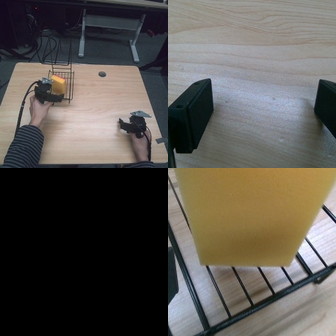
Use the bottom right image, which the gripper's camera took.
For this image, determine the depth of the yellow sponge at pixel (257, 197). 3.6 in.
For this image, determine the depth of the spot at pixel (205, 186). 3.4 in.
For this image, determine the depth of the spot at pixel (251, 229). 4.4 in.
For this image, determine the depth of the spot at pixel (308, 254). 8.2 in.
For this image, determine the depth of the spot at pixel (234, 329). 6.7 in.
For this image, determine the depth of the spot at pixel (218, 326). 5.0 in.
